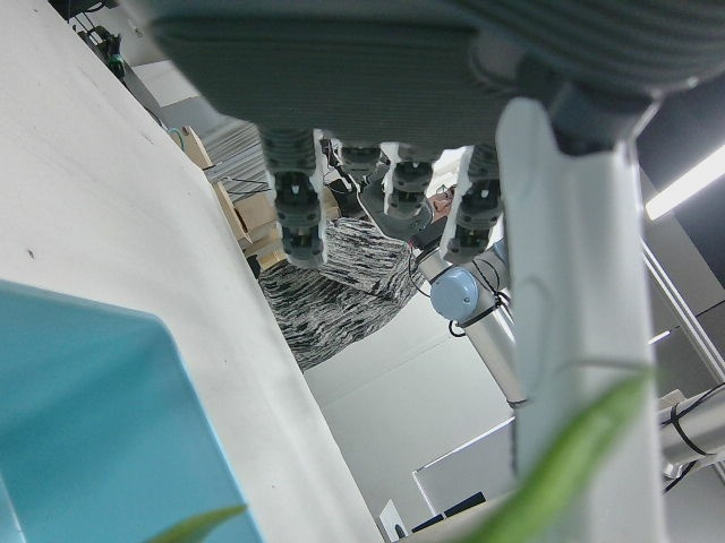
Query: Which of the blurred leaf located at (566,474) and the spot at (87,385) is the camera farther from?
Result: The spot at (87,385).
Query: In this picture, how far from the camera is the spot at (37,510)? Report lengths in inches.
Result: 9.9in.
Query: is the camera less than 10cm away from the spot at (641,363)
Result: Yes.
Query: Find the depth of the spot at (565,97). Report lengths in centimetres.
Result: 7.4cm.
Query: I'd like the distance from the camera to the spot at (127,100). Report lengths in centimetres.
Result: 100.8cm.
